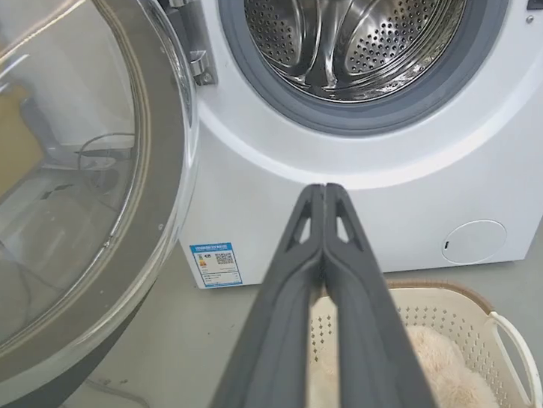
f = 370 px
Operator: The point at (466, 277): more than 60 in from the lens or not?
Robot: no
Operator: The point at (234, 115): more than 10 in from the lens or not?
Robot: yes
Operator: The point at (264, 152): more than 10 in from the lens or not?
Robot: yes
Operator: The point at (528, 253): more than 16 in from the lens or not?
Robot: yes
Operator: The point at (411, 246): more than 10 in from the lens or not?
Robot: yes
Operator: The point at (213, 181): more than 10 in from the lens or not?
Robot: yes
